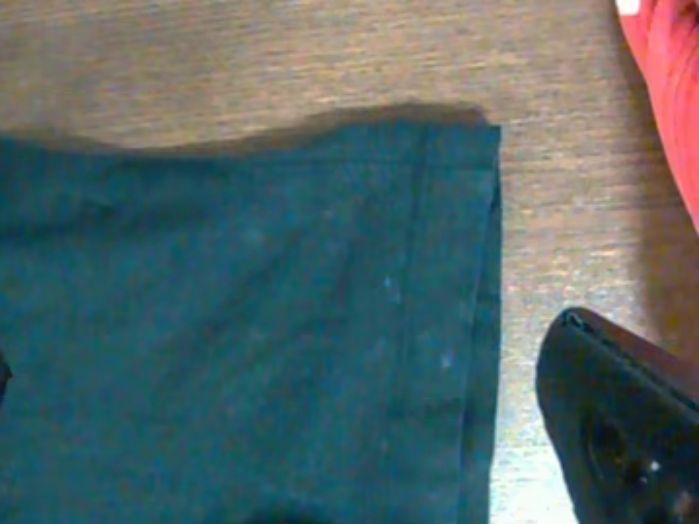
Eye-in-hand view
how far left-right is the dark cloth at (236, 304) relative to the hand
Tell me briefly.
Roughly 12 millimetres left.
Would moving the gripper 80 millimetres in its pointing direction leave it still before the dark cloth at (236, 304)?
Yep
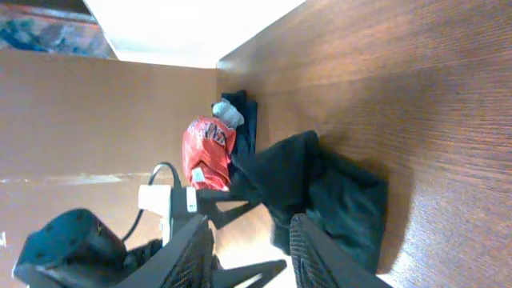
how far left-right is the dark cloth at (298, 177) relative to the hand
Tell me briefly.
Roughly 61 millimetres right.
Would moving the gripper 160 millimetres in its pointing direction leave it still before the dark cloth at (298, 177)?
Yep
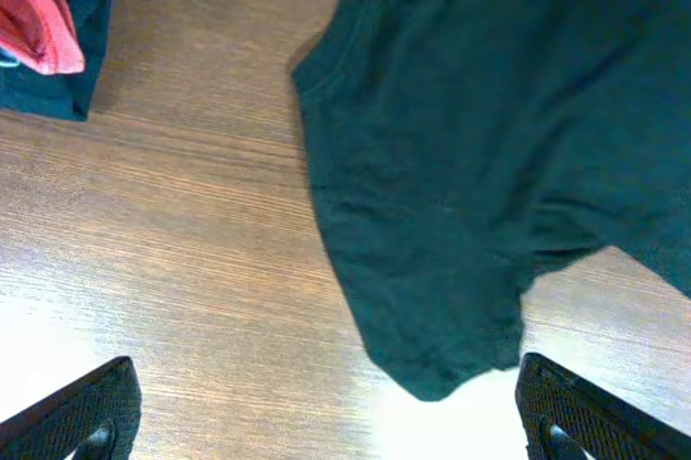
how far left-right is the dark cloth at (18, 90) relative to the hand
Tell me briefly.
Roughly 186 millimetres left.
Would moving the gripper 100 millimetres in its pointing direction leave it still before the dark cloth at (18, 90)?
Yep
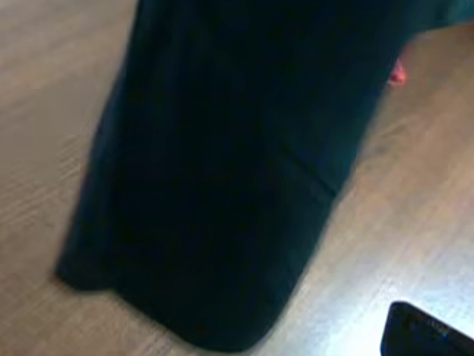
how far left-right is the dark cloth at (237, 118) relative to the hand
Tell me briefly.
Roughly 15 millimetres right.
